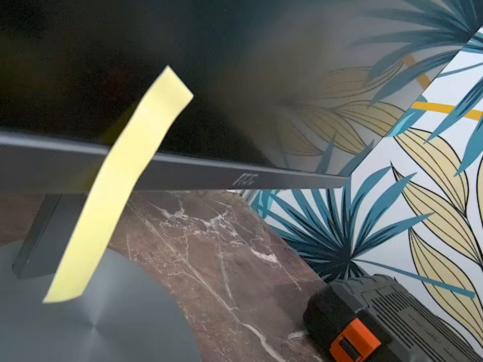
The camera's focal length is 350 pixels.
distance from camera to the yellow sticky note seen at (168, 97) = 10.7 cm
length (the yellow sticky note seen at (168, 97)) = 7.5 cm
